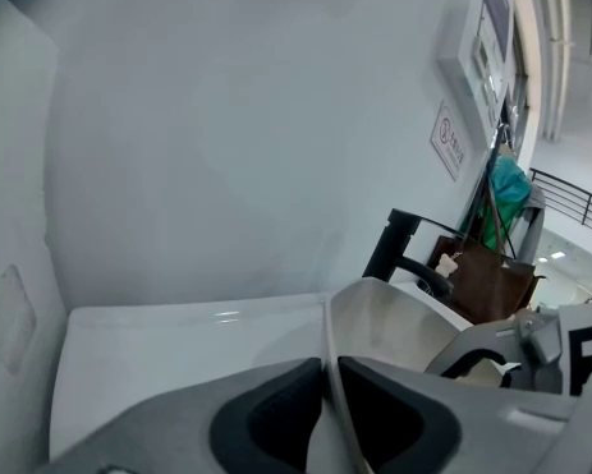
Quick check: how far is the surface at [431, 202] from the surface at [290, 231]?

41.4 centimetres

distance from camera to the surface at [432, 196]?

43.4 centimetres

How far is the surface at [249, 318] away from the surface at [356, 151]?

27.3 centimetres

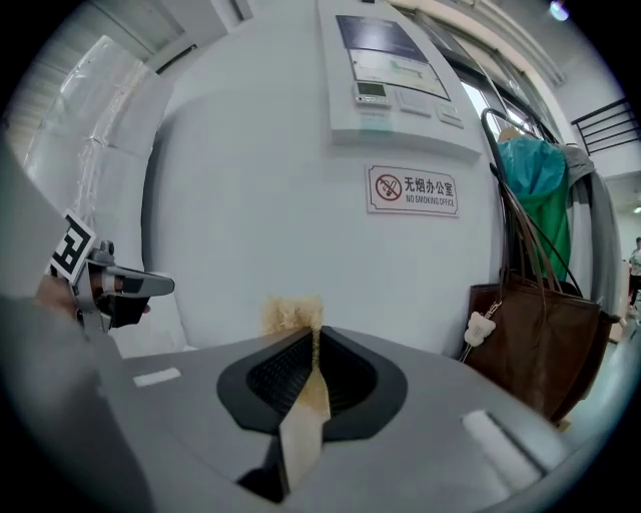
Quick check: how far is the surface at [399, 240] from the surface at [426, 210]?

10.4 centimetres

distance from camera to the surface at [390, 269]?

32.0 centimetres

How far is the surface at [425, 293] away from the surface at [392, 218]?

19.5 centimetres

